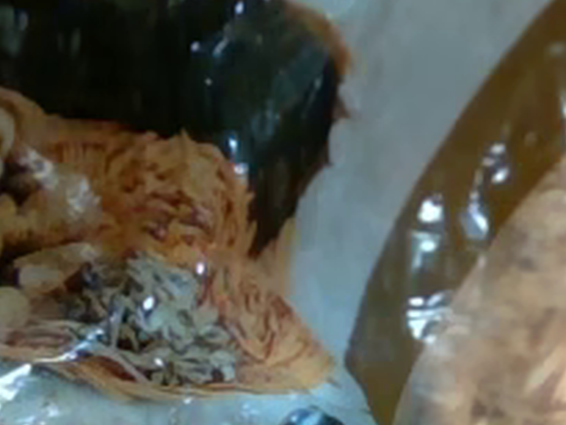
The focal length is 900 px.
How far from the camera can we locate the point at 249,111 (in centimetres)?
6.7

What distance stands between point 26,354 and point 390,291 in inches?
1.16

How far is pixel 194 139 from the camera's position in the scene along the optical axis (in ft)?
0.220

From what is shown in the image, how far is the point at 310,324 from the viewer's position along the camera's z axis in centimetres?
7.3

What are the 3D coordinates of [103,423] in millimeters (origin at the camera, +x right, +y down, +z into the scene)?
(-15, 18, 76)

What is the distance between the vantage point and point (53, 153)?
2.61 inches

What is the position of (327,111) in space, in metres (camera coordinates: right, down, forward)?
(0.003, -0.007, 0.067)

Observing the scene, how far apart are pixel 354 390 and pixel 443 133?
2.4cm

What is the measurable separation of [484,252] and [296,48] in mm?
22

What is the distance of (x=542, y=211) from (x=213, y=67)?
28mm

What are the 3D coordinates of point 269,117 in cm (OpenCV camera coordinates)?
(-0.1, -0.7, 6.7)

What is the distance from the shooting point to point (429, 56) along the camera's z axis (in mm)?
65

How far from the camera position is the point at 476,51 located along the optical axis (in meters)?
0.065

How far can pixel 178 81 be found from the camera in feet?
0.216

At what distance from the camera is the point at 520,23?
6.4cm

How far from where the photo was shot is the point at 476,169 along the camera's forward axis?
0.069m
